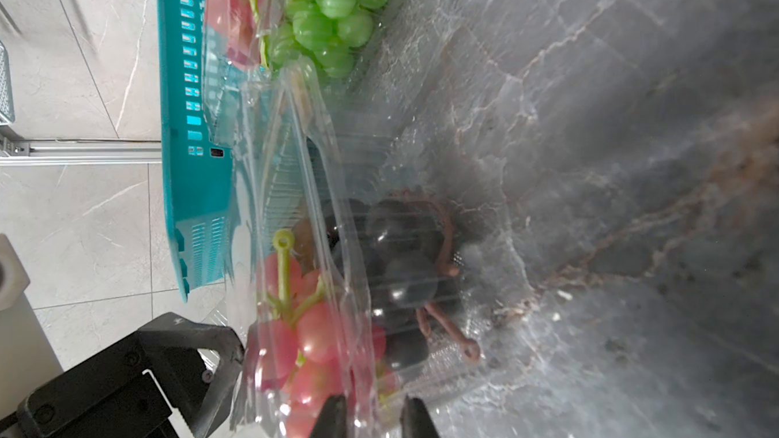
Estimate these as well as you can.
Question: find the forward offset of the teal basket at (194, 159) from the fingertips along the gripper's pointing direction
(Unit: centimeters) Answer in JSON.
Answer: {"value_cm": 17.4}

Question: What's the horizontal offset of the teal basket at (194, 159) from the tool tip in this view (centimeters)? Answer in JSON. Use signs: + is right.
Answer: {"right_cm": -12.4}

